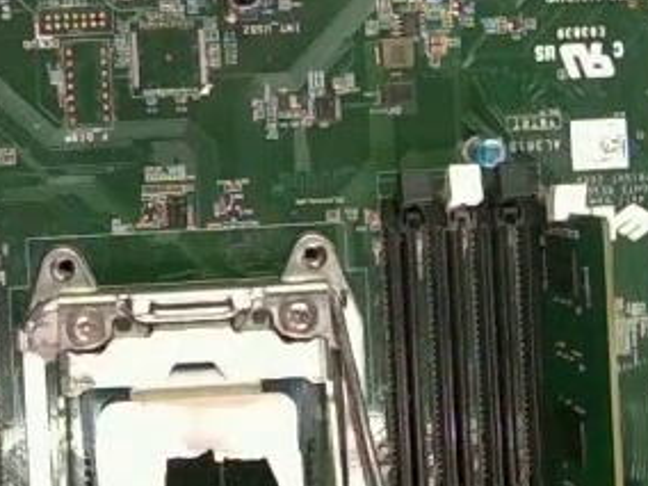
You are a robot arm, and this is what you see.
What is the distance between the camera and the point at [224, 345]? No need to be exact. 20 cm
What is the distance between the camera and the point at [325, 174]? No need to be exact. 21 cm
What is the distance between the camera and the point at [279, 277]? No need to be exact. 21 cm
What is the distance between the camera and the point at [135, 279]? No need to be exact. 20 cm
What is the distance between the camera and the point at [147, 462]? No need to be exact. 20 cm
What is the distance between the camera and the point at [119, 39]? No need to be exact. 20 cm
